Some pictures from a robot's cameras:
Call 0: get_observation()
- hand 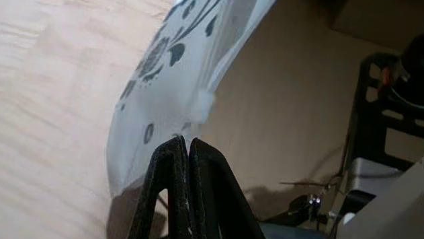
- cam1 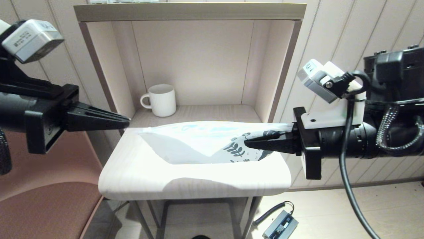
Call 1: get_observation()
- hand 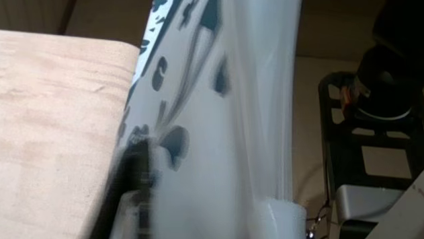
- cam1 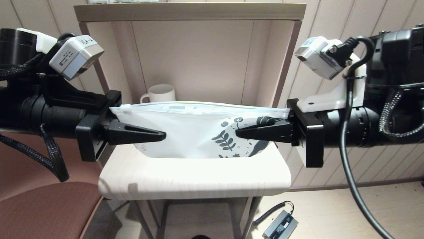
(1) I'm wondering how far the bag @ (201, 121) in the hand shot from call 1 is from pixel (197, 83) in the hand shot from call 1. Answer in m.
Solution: 0.01 m
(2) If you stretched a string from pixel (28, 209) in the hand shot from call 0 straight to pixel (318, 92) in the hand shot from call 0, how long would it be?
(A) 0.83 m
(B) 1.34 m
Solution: (B) 1.34 m
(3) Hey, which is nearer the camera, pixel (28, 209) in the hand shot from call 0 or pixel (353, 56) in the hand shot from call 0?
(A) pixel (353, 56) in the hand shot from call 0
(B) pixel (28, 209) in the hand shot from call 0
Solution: (B) pixel (28, 209) in the hand shot from call 0
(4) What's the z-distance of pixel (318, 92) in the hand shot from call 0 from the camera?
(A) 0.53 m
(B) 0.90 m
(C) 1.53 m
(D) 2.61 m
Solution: (C) 1.53 m
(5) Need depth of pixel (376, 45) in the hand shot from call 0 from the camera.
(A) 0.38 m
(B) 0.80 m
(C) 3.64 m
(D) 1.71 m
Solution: (D) 1.71 m
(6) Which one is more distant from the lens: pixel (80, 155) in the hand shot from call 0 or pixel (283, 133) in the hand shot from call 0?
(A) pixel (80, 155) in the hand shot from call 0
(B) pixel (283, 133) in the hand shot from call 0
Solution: (B) pixel (283, 133) in the hand shot from call 0
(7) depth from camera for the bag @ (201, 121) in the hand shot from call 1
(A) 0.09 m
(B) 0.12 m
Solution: (A) 0.09 m
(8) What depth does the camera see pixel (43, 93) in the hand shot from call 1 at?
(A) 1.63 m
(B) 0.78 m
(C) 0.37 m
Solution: (C) 0.37 m
